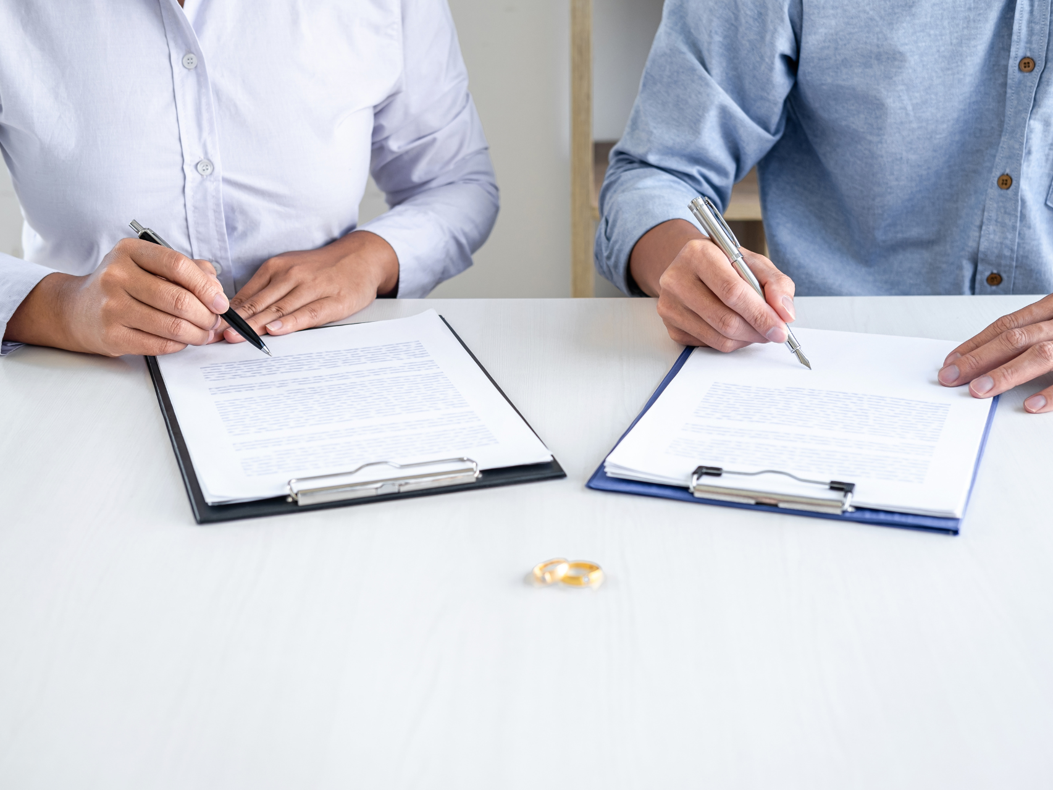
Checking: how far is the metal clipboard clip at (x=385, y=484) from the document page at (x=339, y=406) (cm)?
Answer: Approximately 11.4 centimeters.
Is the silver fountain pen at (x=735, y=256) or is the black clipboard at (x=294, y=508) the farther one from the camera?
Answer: The silver fountain pen.
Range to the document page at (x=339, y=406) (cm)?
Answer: Approximately 85.3 centimeters.
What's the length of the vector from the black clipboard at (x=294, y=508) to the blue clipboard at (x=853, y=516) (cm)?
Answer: Approximately 31.9 centimeters.
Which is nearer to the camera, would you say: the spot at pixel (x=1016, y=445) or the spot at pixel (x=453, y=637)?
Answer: The spot at pixel (x=453, y=637).
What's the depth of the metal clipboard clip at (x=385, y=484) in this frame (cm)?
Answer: Approximately 75.8 centimeters.
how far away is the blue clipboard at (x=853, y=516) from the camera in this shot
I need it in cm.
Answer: Approximately 73.2 centimeters.
